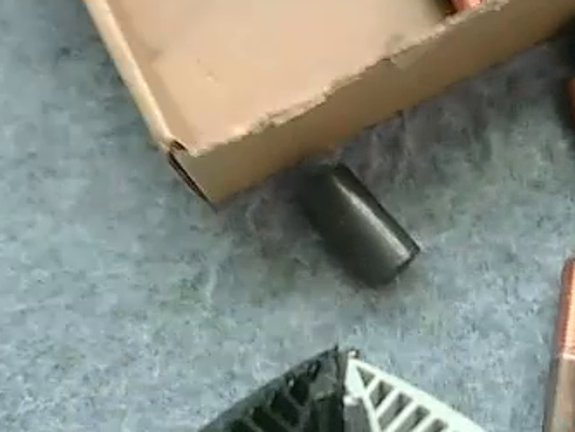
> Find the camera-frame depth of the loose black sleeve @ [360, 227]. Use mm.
Close to 215 millimetres.
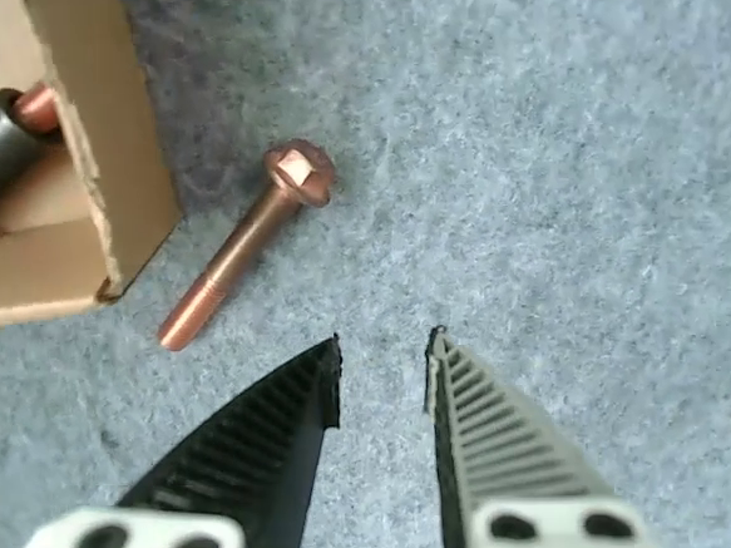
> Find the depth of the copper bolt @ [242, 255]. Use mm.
Close to 161 millimetres.
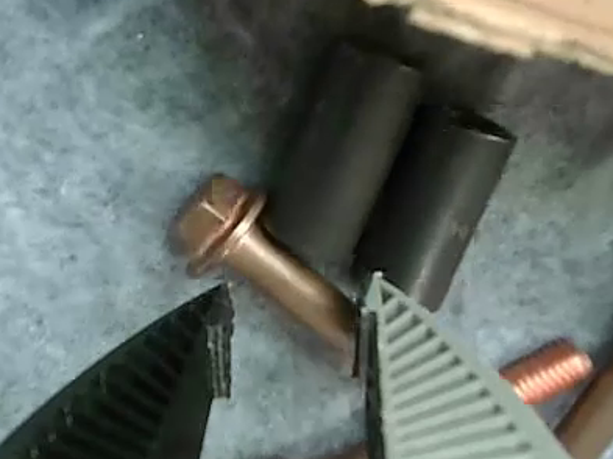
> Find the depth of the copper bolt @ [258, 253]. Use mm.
Close to 129 millimetres.
